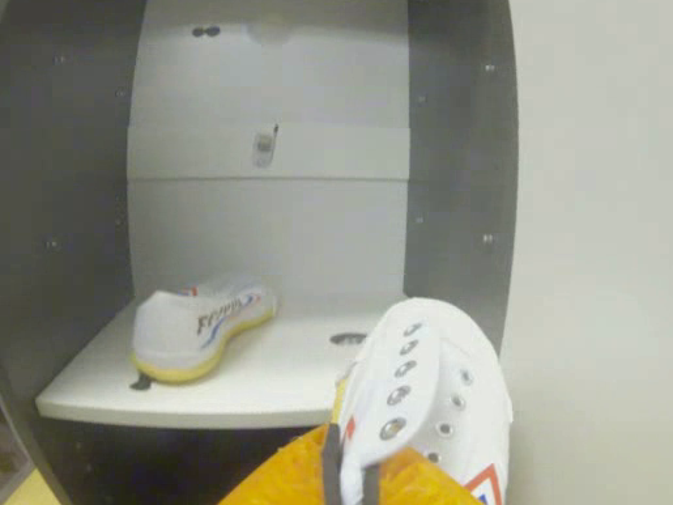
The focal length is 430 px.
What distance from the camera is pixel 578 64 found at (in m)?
0.202

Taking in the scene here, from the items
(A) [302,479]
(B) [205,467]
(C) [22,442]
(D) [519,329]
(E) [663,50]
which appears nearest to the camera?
(A) [302,479]

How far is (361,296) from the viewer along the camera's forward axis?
499mm

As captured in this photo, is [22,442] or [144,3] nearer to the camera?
[22,442]

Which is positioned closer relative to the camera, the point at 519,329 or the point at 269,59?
the point at 519,329

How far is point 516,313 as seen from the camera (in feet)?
0.898

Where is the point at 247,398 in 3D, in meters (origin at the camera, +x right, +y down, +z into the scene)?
(-0.056, 0.103, 0.247)

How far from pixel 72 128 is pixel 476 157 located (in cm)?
33.8

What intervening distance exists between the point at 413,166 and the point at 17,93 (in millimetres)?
416

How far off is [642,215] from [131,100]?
509mm

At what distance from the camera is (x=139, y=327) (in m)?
0.259

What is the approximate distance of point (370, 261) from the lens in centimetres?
52.2

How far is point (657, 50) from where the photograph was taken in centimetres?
14.2

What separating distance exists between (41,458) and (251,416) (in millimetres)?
149

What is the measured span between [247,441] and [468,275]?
1.089ft

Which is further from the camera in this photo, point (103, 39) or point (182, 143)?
point (182, 143)

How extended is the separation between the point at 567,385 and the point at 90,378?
304mm

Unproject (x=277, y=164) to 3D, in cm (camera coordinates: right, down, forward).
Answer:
(-6.8, -11.6, 48.0)

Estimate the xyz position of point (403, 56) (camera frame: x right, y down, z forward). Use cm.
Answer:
(8.2, -28.4, 48.6)

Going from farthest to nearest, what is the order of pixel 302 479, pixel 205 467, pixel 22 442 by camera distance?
pixel 205 467 > pixel 22 442 > pixel 302 479

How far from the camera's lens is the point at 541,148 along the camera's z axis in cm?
24.8

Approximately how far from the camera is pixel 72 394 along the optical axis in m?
0.218

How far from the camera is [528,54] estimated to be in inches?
9.66
